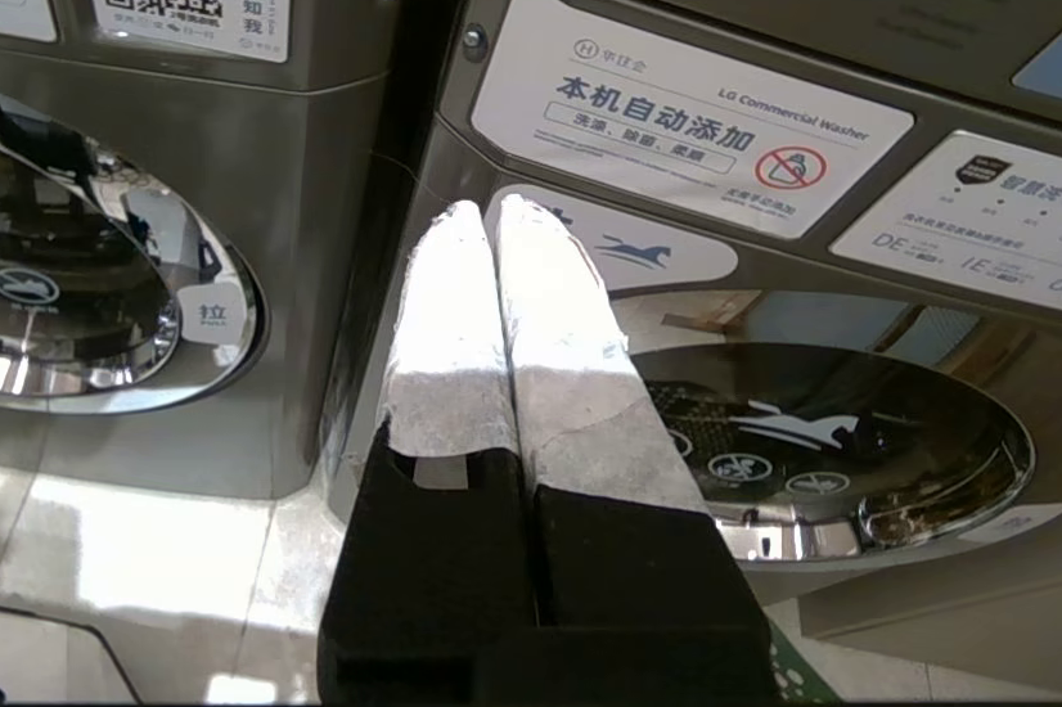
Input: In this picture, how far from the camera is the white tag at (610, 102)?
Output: 40.4cm
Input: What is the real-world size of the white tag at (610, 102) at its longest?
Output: 18.9cm
